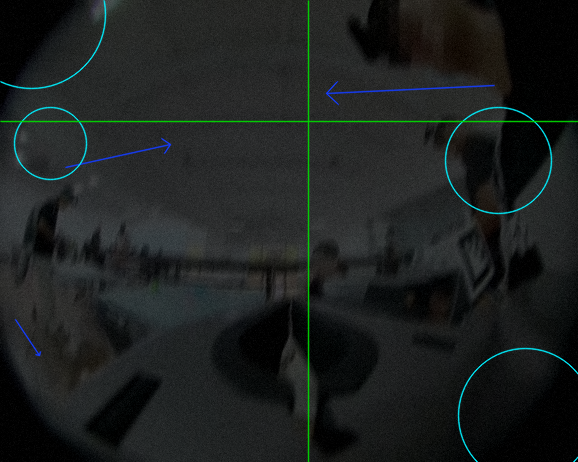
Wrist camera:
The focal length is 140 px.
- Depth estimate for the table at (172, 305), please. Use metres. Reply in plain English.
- The range from the camera to the table at (172, 305) is 0.7 m.
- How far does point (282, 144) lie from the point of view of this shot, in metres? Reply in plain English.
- In camera coordinates, point (282, 144) has a depth of 3.2 m.
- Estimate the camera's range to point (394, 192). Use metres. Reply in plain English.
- In this image, the depth of point (394, 192) is roughly 3.2 m.
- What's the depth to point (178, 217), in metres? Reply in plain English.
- The range from the camera to point (178, 217) is 3.7 m.
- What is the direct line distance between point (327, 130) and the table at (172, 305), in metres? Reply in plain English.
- In the real scene, point (327, 130) and the table at (172, 305) are separated by 3.7 m, point to point.
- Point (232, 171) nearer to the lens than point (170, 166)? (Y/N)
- N.
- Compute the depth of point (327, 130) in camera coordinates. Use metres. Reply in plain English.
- Looking through the camera, point (327, 130) is about 2.6 m away.
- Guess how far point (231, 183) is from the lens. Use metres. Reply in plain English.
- The estimated depth of point (231, 183) from the camera is 4.8 m.
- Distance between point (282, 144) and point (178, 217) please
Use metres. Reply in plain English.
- Straight-line distance, point (282, 144) to point (178, 217): 3.8 m.
